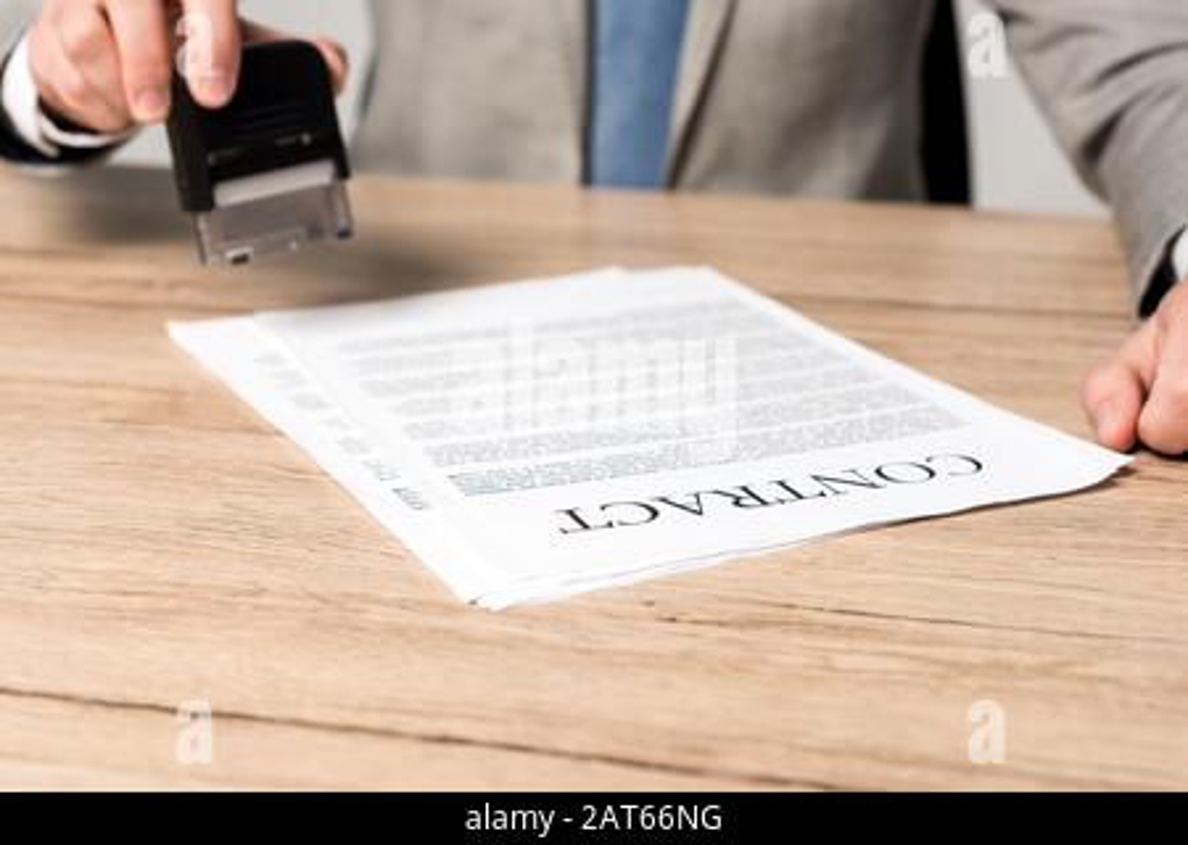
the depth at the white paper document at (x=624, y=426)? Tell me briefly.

Estimated at 90.5 centimeters.

